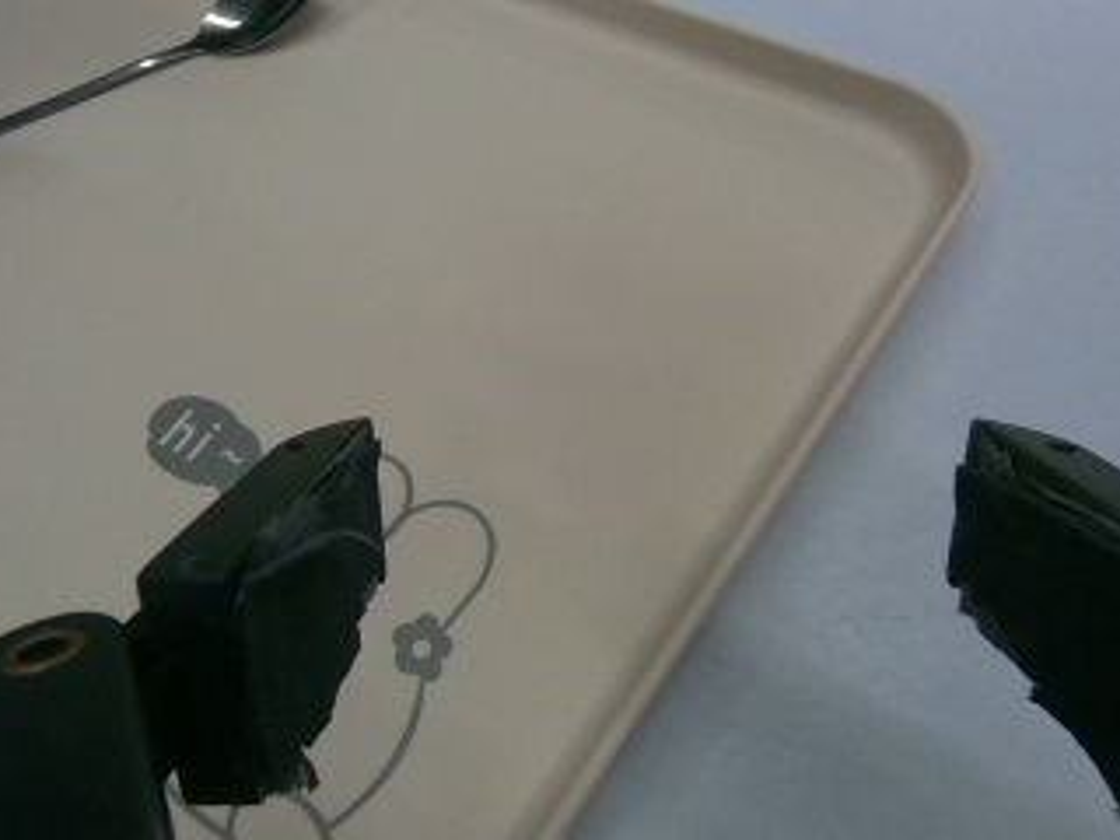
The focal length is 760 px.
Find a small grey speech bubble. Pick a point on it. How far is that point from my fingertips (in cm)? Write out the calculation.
Where the fingertips would meet: at (660, 463), depth ≈ 11.2 cm
Small grey speech bubble: at (201, 446), depth ≈ 17.2 cm
Ahead = object depth - fingertip depth = 17.2 - 11.2 = 6.0 cm
Right of the fingertips ≈ -10.0 cm
Down from the fingertips ≈ 0.0 cm
Total distance = √(ahead² + right² + down²) = √(6.0² + (-10.0)² + 0.0²) = 11.7 cm
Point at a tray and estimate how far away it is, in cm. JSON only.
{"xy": [544, 229], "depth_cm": 20.1}
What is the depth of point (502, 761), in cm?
13.5
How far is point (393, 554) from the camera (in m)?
0.156
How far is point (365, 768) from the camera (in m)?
0.135
